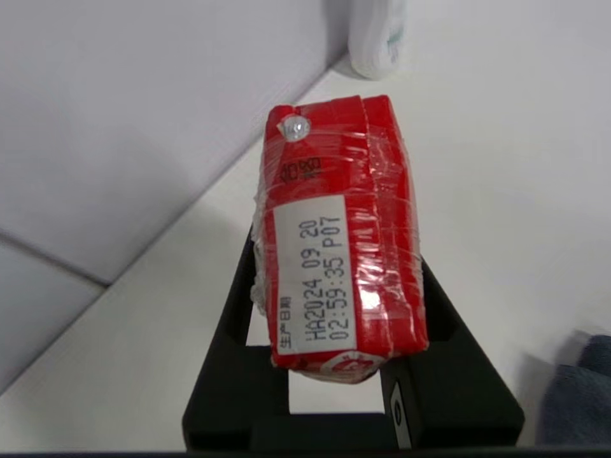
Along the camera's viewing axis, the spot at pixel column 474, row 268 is 0.280 meters out.
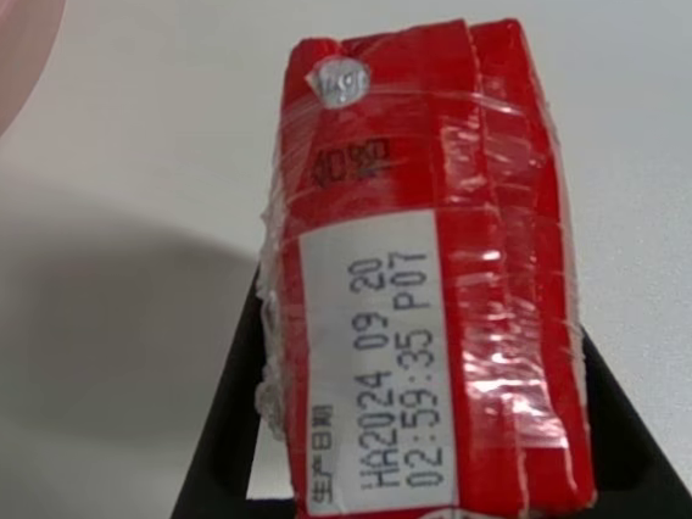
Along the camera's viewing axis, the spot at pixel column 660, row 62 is 0.221 meters out.
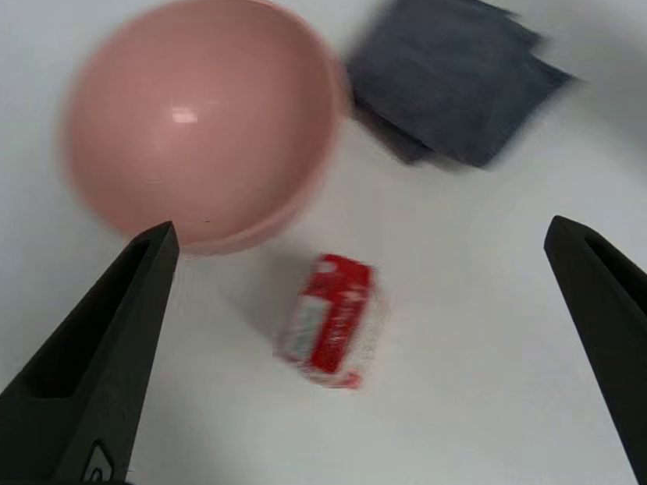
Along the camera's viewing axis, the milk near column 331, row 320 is 0.207 meters out.
